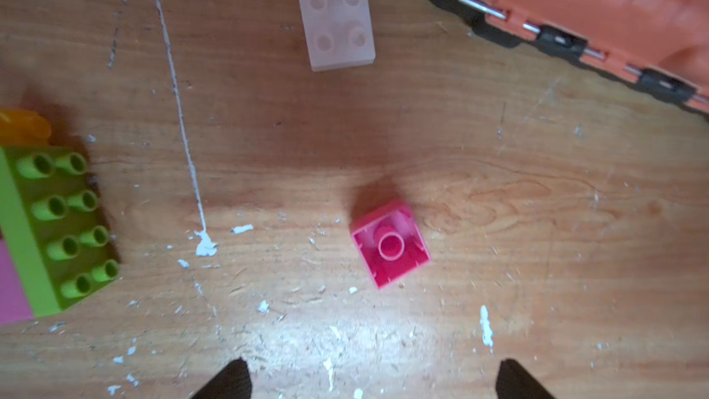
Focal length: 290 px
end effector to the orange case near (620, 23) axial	2.9 in
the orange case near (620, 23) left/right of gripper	right
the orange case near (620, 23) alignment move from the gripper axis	4.0 in to the right, 3.9 in up
